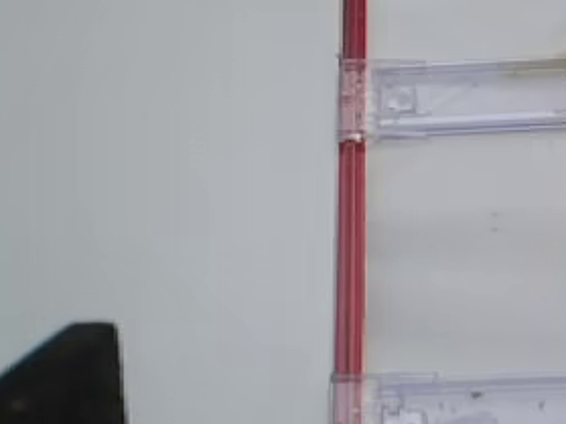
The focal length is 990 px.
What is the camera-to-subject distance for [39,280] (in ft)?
1.28

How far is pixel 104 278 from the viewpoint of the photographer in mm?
385

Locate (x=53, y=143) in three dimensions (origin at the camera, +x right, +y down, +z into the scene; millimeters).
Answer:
(-93, -29, 421)

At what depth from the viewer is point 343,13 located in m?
0.43

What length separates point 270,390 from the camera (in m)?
0.35

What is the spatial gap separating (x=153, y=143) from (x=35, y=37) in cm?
8.4

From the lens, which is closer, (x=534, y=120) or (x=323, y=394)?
(x=323, y=394)

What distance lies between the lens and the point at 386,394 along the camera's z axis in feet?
1.12

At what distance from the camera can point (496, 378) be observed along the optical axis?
33.9 cm

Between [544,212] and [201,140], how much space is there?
14.1 cm

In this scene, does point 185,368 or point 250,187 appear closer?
point 185,368

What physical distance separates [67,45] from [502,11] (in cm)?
19.0

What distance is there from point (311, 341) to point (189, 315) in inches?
1.84

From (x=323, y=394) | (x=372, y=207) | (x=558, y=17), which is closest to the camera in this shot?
(x=323, y=394)

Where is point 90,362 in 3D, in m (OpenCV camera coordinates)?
(-0.020, 0.016, 0.111)

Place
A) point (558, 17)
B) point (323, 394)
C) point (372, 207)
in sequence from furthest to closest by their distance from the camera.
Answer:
point (558, 17)
point (372, 207)
point (323, 394)

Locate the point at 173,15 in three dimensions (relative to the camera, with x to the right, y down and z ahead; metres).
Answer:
(-0.048, -0.088, 0.447)

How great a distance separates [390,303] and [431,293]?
0.01 metres

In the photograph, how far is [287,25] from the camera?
1.425 feet

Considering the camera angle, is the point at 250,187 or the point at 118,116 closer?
the point at 250,187

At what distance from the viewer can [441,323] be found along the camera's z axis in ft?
1.16

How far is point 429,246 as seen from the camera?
36.8cm

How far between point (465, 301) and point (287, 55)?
13.7 centimetres
